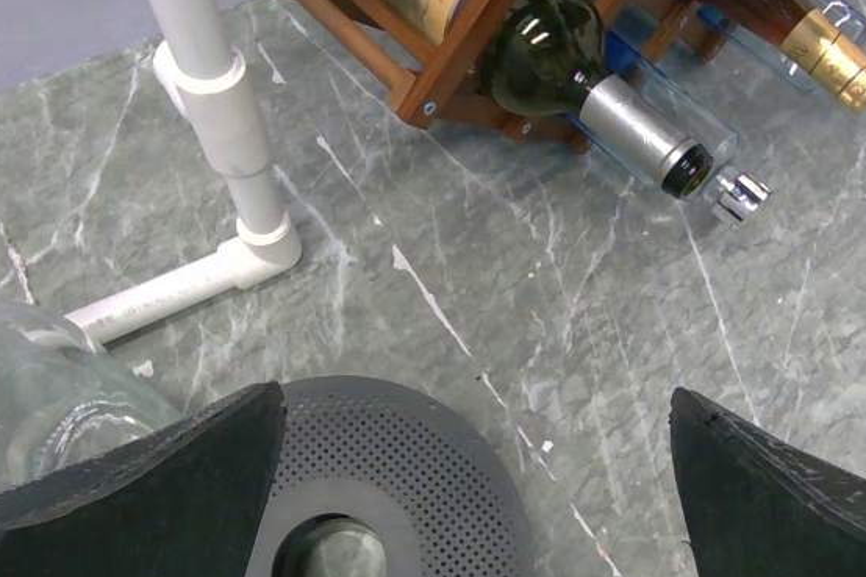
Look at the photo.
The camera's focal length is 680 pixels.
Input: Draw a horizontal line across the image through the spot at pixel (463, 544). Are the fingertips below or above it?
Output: above
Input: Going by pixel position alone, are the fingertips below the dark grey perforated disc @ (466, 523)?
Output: no
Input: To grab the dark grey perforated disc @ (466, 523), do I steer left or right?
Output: left
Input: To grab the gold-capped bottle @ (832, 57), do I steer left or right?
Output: right
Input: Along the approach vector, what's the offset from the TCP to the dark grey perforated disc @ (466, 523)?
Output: roughly 0.055 m
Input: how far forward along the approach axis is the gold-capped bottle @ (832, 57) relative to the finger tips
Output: roughly 0.296 m
